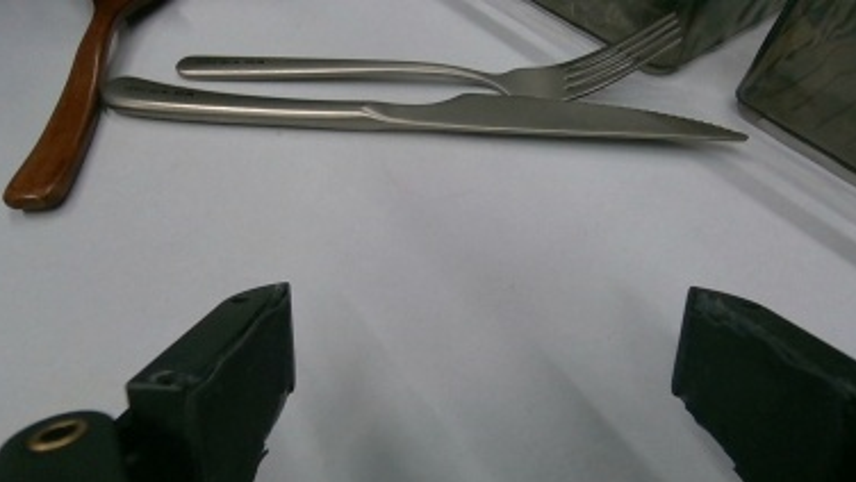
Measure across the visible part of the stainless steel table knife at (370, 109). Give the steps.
Physical span ≈ 21.9 cm
Endpoints: (105, 97), (715, 126)
Span in pixels = √((715 - 105)² + (126 - 97)²) = 611 px
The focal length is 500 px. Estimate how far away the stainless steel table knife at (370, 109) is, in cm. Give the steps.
Depth = focal length · physical span / span in pixels = 500 · 21.9 / 611 = 17.9 cm
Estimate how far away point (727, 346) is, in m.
0.079
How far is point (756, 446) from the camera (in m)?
0.074
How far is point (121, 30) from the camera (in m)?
0.225
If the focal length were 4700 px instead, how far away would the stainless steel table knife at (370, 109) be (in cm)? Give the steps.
Depth = focal length · physical span / span in pixels = 4700 · 21.9 / 611 = 168.5 cm
